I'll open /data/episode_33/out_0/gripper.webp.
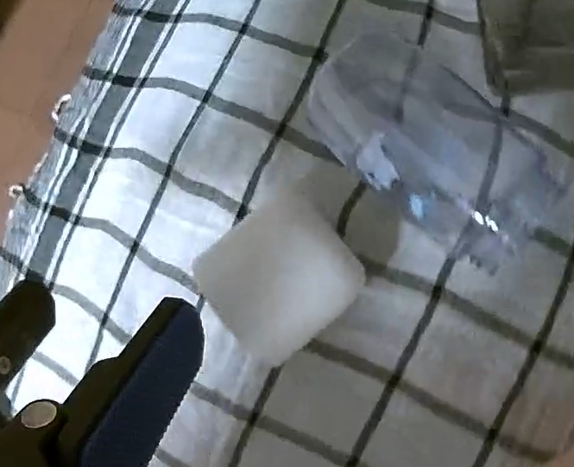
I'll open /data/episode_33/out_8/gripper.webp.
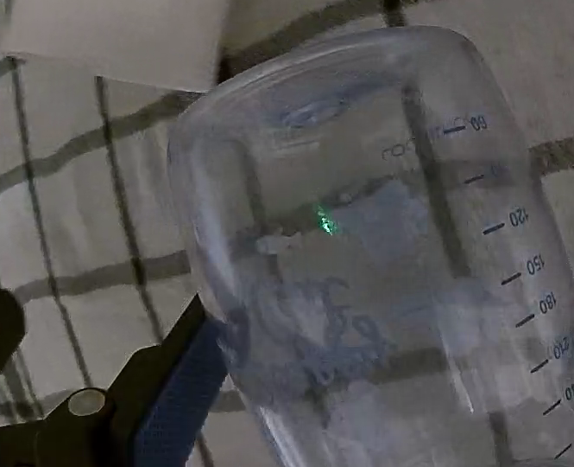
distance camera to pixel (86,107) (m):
0.20
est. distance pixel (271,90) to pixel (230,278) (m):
0.04
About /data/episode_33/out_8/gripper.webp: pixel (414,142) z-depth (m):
0.09
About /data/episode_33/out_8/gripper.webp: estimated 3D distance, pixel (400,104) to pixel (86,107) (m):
0.15
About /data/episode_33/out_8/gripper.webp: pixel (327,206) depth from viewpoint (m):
0.10
